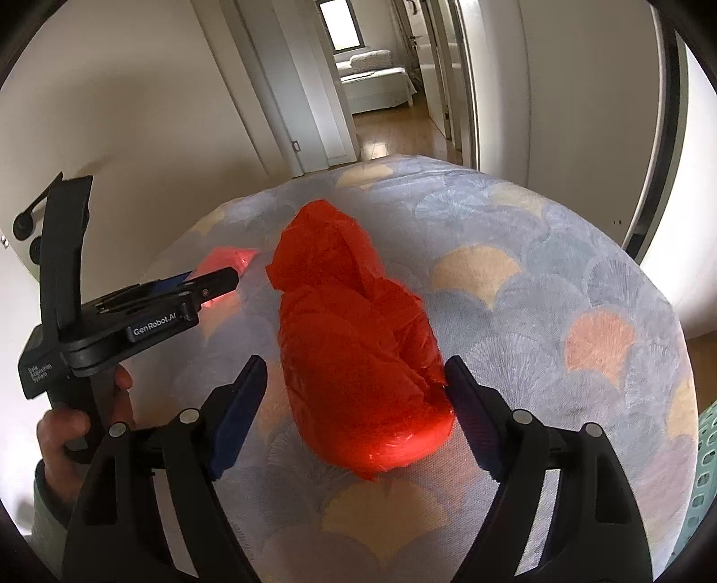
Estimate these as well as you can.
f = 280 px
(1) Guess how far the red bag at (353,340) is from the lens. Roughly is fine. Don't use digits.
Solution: four inches
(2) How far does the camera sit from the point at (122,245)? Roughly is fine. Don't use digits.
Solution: seventeen inches
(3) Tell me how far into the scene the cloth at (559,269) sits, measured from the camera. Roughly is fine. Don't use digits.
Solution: six inches
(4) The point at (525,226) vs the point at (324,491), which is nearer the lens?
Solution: the point at (324,491)
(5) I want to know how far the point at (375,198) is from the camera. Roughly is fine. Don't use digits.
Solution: nine inches
